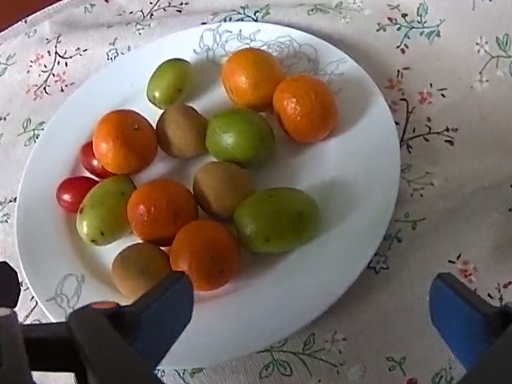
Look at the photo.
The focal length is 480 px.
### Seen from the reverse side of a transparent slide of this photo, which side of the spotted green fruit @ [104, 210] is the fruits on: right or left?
left

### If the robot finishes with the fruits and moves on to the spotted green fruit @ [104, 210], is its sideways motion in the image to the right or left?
left

